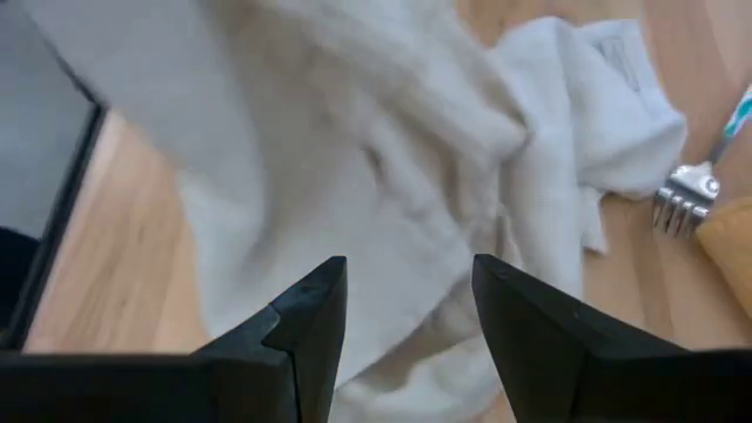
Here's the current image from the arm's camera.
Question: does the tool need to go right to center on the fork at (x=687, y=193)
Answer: yes

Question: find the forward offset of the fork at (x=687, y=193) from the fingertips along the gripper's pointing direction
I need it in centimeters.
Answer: approx. 13.6cm

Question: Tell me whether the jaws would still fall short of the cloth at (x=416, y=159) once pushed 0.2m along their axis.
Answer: no

